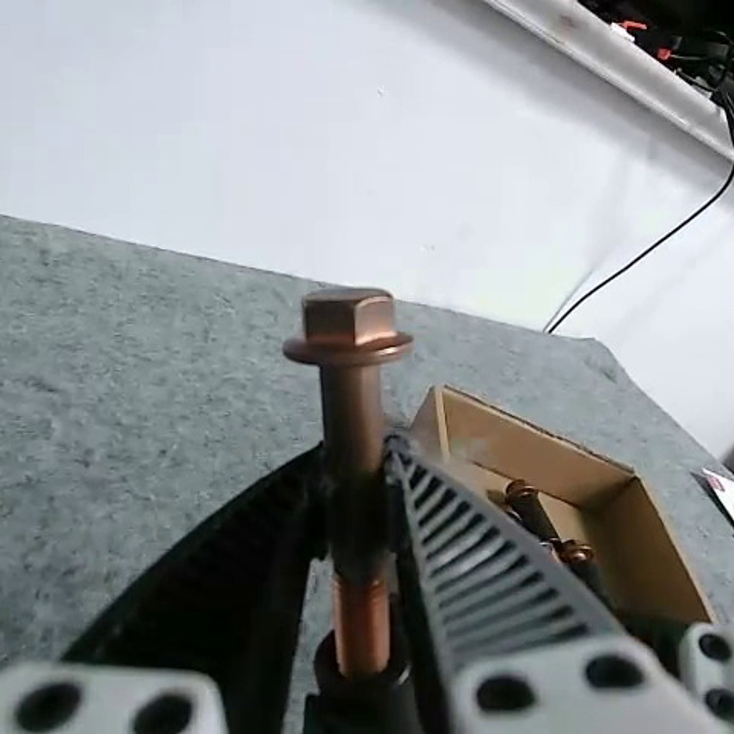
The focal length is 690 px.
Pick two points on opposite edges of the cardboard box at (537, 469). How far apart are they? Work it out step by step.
Real span ≈ 18.4 cm
Endpoints: (435, 387), (708, 605)
Span in pixels = √((708 - 435)² + (605 - 387)²) = 349 px
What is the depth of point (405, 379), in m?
0.490
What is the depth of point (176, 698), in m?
0.071
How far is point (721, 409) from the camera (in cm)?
99.2
